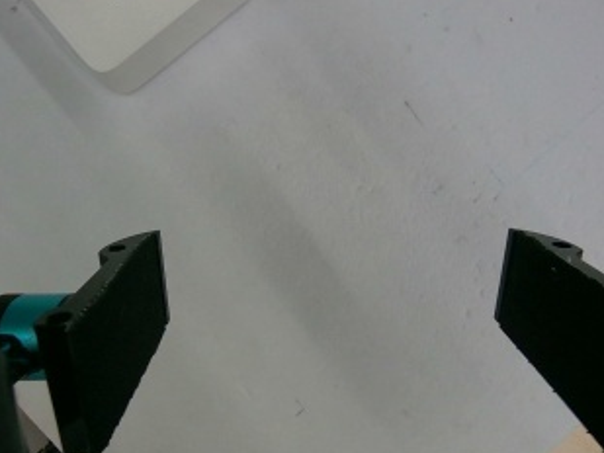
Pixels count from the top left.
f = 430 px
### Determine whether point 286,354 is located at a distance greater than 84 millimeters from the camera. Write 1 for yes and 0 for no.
1

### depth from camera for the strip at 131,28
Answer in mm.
170

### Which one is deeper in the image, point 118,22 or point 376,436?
point 376,436

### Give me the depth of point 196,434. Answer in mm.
205

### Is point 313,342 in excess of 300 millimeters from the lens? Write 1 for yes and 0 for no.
0

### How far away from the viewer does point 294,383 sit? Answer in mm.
209

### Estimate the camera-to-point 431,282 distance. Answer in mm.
214

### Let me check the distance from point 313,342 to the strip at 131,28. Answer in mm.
162

